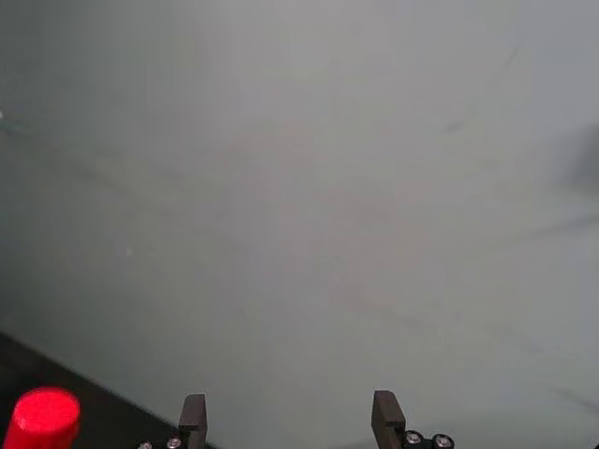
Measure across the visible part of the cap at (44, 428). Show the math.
Real size ≈ 3.1 cm
Edge pixels: (11, 418), (74, 438)
Size in the image = √((74 − 11)² + (438 − 418)²) = 66 px
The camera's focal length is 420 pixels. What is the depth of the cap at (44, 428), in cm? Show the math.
Depth = focal length × real size / size in the image = 420 × 3.1 / 66 = 19.7 cm
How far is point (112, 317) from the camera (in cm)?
80.5
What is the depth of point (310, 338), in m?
0.726
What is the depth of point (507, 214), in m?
0.619
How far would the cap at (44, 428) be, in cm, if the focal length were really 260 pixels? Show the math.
Depth = focal length × real size / size in the image = 260 × 3.1 / 66 = 12.2 cm
